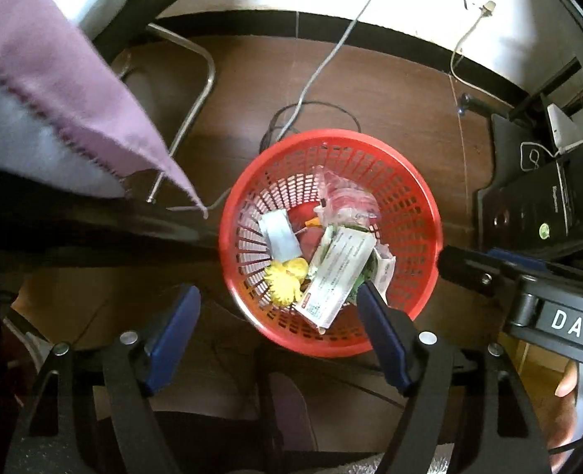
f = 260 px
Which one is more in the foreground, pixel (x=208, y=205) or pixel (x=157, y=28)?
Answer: pixel (x=157, y=28)
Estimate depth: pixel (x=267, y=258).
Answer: Roughly 30.3 cm from the viewpoint.
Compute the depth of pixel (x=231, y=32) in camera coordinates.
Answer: Roughly 68.1 cm.
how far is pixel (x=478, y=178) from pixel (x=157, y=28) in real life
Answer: approx 99.8 cm
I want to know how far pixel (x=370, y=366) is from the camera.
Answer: 63.7 cm.
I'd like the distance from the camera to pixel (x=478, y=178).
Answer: Around 66.9 cm.
